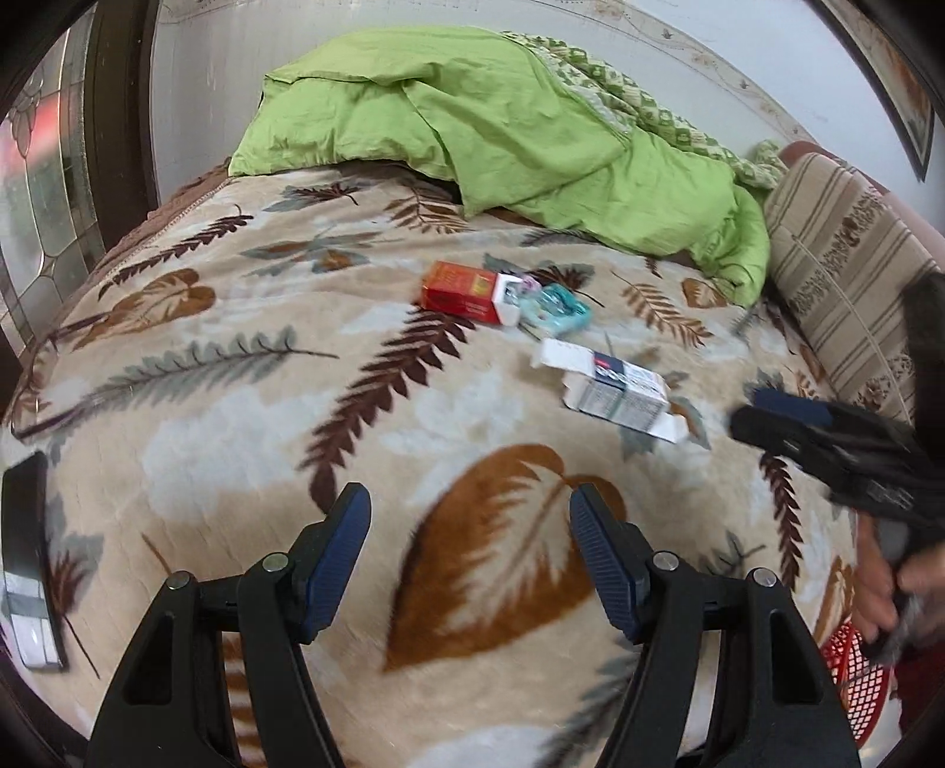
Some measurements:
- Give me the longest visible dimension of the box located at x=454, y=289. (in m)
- 0.080m.
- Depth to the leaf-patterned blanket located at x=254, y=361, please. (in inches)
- 9.3in.
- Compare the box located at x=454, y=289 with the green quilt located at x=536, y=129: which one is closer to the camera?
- The box.
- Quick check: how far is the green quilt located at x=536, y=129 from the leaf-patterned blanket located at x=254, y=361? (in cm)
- 51.1cm.
